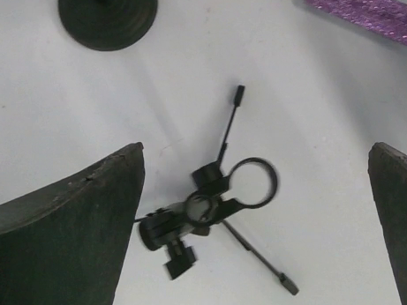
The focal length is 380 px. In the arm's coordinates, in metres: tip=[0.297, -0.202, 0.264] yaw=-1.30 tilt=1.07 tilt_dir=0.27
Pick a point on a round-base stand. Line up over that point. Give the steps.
Round-base stand: at (106, 4)
Where the gripper would land: (261, 169)
Offset right in the picture ≈ -0.169 m
Offset up in the picture ≈ 0.178 m
Picture right, in the arm's axes = (cos(yaw), sin(yaw)) = (cos(-1.30), sin(-1.30)) = (0.267, -0.964)
Picture up, in the arm's axes = (-sin(yaw), cos(yaw)) = (0.964, 0.267)
Move = offset right × picture right + offset up × picture up = -0.169 × (0.267, -0.964) + 0.178 × (0.964, 0.267) = (0.126, 0.210) m
Target = tip + move = (0.297, -0.202) + (0.126, 0.210) = (0.423, 0.008) m
Distance to move = √(0.126² + 0.210²) = 0.245 m
Lined up to begin with (within 0.02 m)? 0.245 ≥ 0.02, so no
